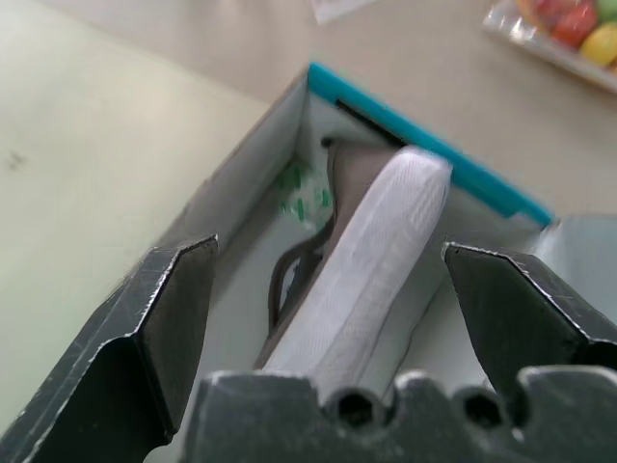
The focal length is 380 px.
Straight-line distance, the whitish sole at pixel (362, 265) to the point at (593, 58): 293 millimeters.
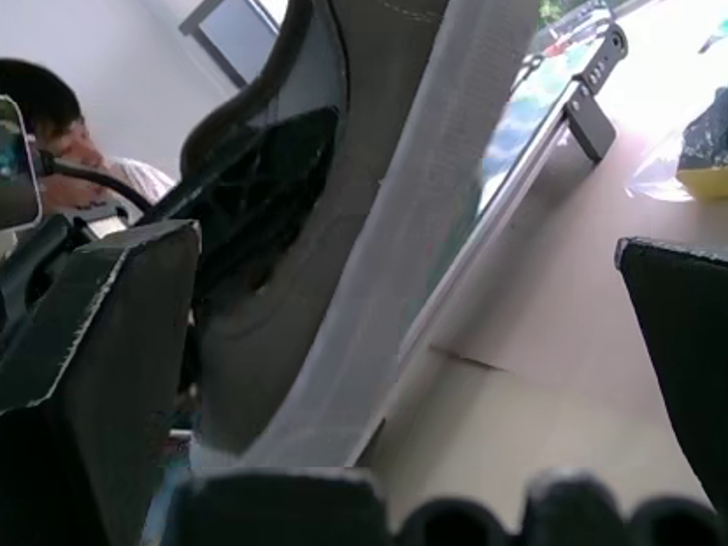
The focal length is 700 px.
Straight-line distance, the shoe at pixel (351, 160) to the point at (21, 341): 114 millimeters.
